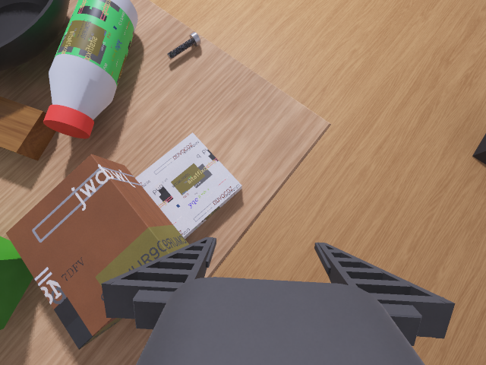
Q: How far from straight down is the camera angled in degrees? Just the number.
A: 14
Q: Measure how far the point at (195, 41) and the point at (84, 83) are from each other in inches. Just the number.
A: 4
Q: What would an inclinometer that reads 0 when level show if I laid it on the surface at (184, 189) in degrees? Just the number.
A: 0
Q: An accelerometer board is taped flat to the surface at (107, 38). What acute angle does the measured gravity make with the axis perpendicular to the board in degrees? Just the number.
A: 53
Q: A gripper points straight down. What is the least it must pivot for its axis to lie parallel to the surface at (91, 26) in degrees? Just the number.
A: 68
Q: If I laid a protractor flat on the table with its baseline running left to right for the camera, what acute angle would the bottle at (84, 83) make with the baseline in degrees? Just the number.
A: 82
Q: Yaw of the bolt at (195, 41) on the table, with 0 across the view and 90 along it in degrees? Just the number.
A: 40
